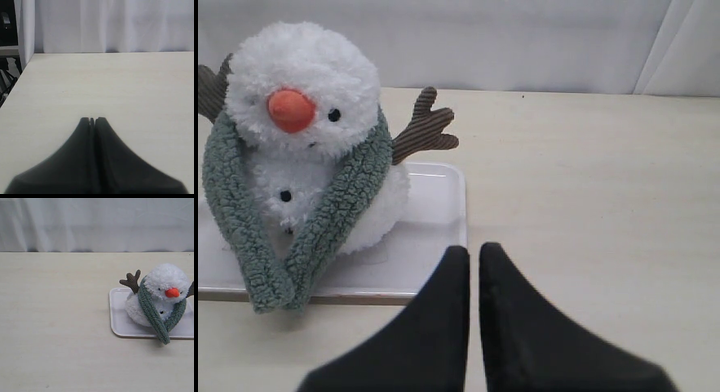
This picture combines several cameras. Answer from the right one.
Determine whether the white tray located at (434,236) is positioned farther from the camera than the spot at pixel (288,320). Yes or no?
Yes.
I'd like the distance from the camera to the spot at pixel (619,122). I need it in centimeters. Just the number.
62.2
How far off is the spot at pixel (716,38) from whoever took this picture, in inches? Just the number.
25.9
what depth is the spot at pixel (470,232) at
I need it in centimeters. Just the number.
39.8
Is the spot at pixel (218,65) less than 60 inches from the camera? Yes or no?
Yes.
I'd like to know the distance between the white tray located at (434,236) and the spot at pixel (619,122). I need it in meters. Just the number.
0.385
